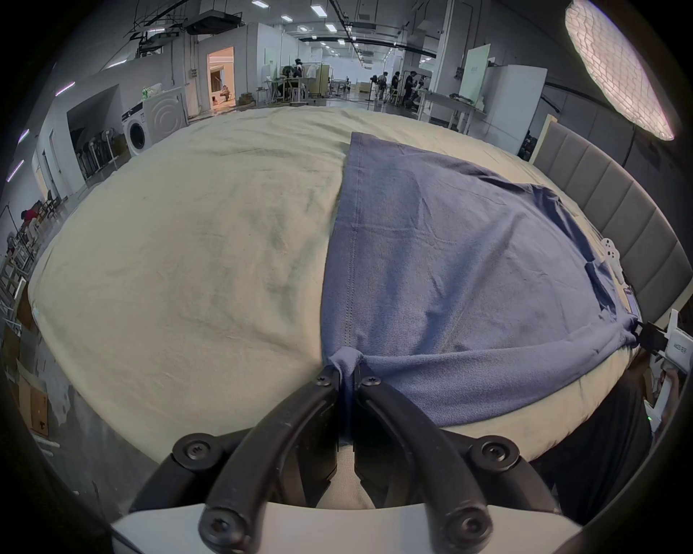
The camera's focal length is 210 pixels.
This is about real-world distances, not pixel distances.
The spot at pixel column 498, row 188 lies at a distance from the spot at pixel column 225, row 256 of about 0.448 meters.
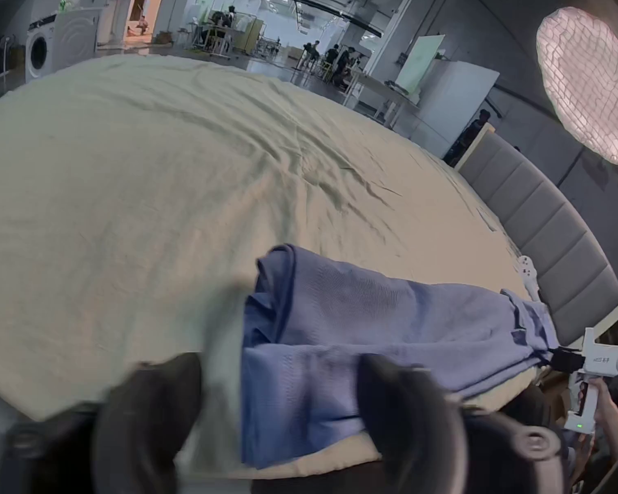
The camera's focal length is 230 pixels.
The spot at pixel column 222, row 145 lies at a distance from the spot at pixel column 390, row 225 of about 0.249 meters.
